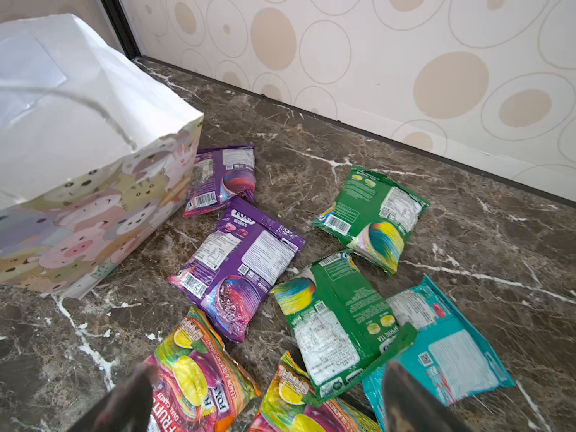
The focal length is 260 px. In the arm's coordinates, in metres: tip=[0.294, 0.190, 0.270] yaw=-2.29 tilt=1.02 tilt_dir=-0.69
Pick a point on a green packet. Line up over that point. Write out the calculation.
Green packet: pixel (374, 211)
Spot straight below the gripper: (274, 394)
Gap right in the picture: about 0.158 m
Gap up in the picture: about 0.222 m
Picture right, in the arm's axes = (cos(yaw), sin(yaw)) = (cos(-2.29), sin(-2.29)) = (-0.659, -0.752)
Picture up, in the arm's axes = (-sin(yaw), cos(yaw)) = (0.752, -0.659)
Move = gap right * picture right + gap up * picture up = 0.158 * (-0.659, -0.752) + 0.222 * (0.752, -0.659) = (0.063, -0.265) m
Target = tip + move = (0.294, 0.190) + (0.063, -0.265) = (0.357, -0.075) m
Length of the move = sqrt(0.063^2 + (-0.265)^2) = 0.272 m
Lined up already (within 0.02 m)? 0.272 >= 0.02, so no
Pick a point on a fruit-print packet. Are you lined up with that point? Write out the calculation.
Fruit-print packet: pixel (225, 167)
Spot straight below the gripper: (274, 394)
Gap right in the picture: about -0.075 m
Gap up in the picture: about 0.309 m
Picture right, in the arm's axes = (cos(yaw), sin(yaw)) = (cos(-2.29), sin(-2.29)) = (-0.659, -0.752)
Picture up, in the arm's axes = (-sin(yaw), cos(yaw)) = (0.752, -0.659)
Move = gap right * picture right + gap up * picture up = -0.075 * (-0.659, -0.752) + 0.309 * (0.752, -0.659) = (0.282, -0.147) m
Target = tip + move = (0.294, 0.190) + (0.282, -0.147) = (0.576, 0.043) m
Length of the move = sqrt(0.282^2 + (-0.147)^2) = 0.318 m
Lined up (within 0.02 m)? 0.318 >= 0.02, so no
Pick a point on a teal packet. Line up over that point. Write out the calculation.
Teal packet: pixel (451, 360)
Spot straight below the gripper: (274, 394)
Gap right in the picture: about 0.201 m
Gap up in the picture: about 0.028 m
Picture right, in the arm's axes = (cos(yaw), sin(yaw)) = (cos(-2.29), sin(-2.29)) = (-0.659, -0.752)
Picture up, in the arm's axes = (-sin(yaw), cos(yaw)) = (0.752, -0.659)
Move = gap right * picture right + gap up * picture up = 0.201 * (-0.659, -0.752) + 0.028 * (0.752, -0.659) = (-0.111, -0.170) m
Target = tip + move = (0.294, 0.190) + (-0.111, -0.170) = (0.183, 0.020) m
Length of the move = sqrt((-0.111)^2 + (-0.170)^2) = 0.203 m
Lined up already (within 0.02 m)? 0.203 >= 0.02, so no
